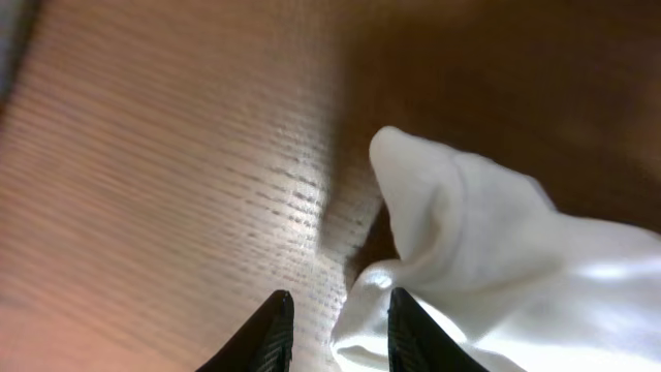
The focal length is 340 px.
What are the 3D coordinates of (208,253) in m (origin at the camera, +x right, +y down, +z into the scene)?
(-0.047, 0.025, 0.126)

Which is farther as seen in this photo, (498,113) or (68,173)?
(68,173)

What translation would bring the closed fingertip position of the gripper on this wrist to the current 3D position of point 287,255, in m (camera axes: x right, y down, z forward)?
(-0.016, -0.009, 0.025)

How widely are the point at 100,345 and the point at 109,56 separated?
0.131m

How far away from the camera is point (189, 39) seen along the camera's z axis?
0.101 m

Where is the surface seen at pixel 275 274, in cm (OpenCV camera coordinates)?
(-2.2, 3.2, 12.4)

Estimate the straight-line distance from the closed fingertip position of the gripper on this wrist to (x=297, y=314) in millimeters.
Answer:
38

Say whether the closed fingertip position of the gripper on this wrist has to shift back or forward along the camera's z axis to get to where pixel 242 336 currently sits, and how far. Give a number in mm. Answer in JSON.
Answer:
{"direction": "back", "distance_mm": 29}

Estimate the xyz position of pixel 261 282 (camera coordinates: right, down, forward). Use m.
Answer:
(-0.027, 0.036, 0.126)

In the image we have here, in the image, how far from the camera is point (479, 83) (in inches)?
3.57

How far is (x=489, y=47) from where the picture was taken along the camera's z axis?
0.287 feet

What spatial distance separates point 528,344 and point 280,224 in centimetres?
8.9

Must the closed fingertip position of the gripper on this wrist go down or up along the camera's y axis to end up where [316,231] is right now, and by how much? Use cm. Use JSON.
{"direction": "up", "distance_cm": 1.8}

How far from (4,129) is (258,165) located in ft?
0.332

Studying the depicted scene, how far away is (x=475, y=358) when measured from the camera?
0.109 metres

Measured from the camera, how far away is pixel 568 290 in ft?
0.320

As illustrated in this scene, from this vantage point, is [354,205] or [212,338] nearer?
[354,205]

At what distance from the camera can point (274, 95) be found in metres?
0.102

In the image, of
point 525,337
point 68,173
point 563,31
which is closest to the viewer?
point 563,31

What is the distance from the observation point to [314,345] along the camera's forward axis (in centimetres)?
13.1

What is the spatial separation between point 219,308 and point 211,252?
0.025 meters

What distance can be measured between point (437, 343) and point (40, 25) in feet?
0.489

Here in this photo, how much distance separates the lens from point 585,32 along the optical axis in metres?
0.083

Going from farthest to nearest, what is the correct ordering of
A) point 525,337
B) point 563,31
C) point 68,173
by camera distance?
point 68,173 > point 525,337 > point 563,31

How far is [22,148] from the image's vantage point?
4.98 inches

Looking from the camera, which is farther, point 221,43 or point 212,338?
point 212,338
